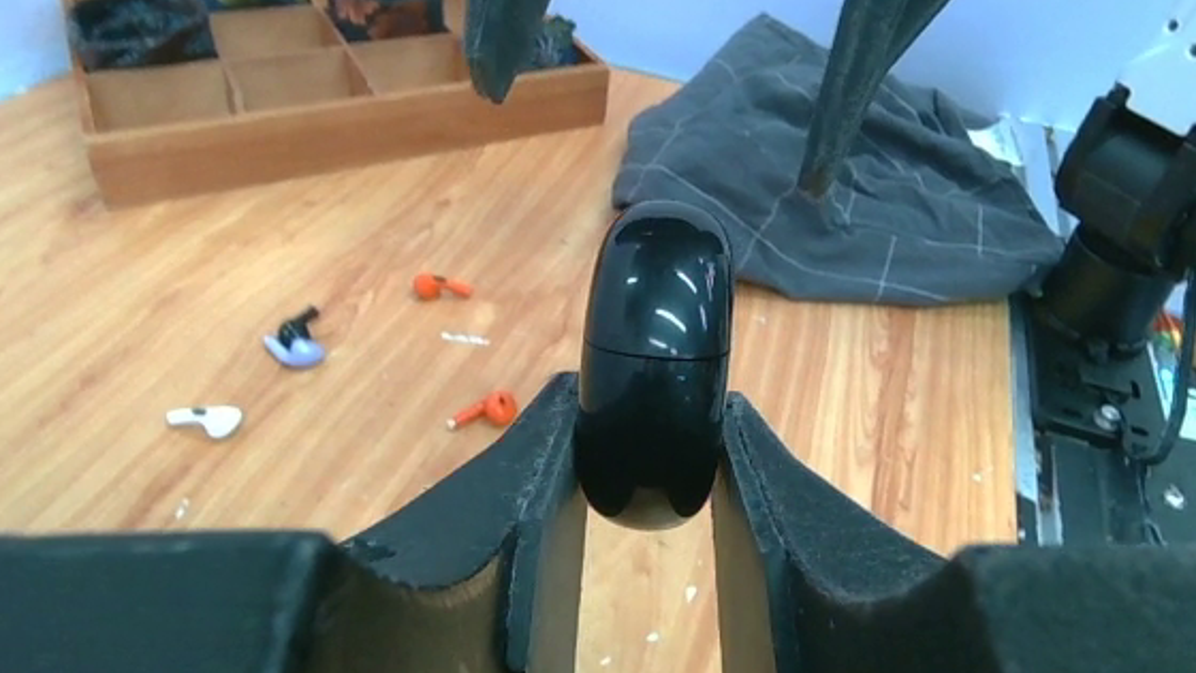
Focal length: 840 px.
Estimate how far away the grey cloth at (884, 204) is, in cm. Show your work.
Actual size ≈ 27.7 cm
Edge pixels: (660, 104), (1039, 274)
Size in pixels = √((1039 - 660)² + (274 - 104)²) = 415 px
Distance from the camera = focal length · actual size / size in pixels = 840 · 27.7 / 415 = 56.1 cm
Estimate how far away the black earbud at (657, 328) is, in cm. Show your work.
Actual size ≈ 4.7 cm
Edge pixels: (640, 529), (668, 203)
Size in pixels = √((668 - 640)² + (529 - 203)²) = 327 px
Distance from the camera = focal length · actual size / size in pixels = 840 · 4.7 / 327 = 12.1 cm
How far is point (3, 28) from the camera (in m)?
0.61
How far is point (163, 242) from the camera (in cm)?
48.8
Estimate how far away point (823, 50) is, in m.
0.65
